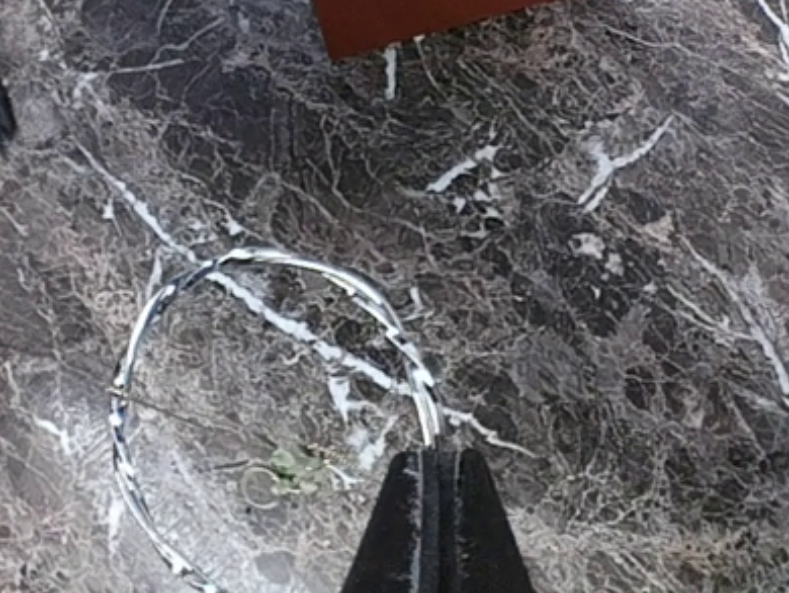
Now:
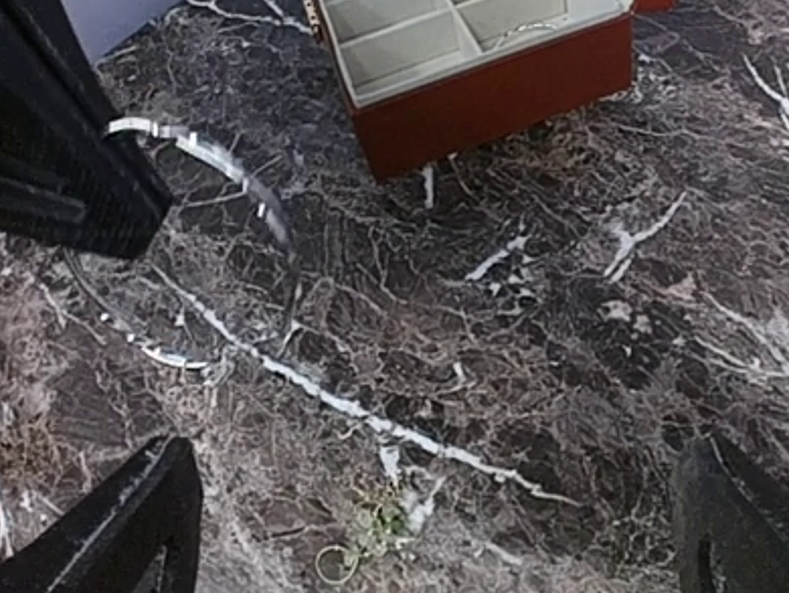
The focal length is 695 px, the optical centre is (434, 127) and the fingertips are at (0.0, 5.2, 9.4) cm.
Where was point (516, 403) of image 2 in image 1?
[476, 340]
